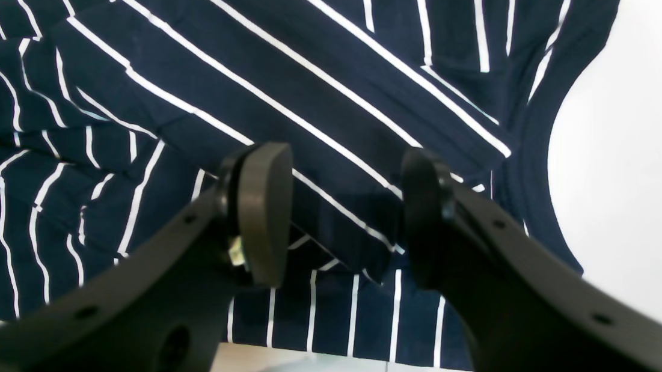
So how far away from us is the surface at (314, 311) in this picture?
20.4 cm

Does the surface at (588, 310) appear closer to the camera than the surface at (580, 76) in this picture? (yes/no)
yes

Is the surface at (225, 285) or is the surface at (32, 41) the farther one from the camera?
the surface at (32, 41)

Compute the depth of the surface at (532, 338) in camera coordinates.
5.8 cm

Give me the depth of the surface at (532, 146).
17.8 cm

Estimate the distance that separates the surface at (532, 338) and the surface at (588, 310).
1.1 cm

